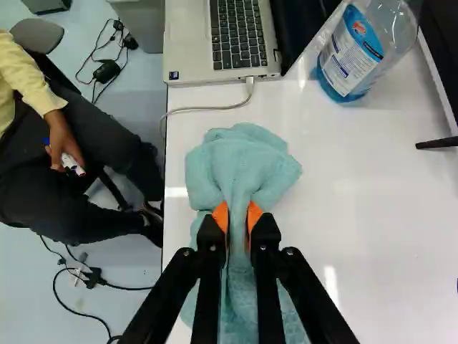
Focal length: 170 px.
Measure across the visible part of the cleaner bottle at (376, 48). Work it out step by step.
True span ≈ 9.9 cm
Edges: (337, 26), (398, 61)
Apparent span = sqrt((398 - 337)^2 + (61 - 26)^2) = 70 px
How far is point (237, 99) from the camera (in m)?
0.32
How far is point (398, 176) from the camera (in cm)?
28.8
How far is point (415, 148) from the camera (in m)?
0.30
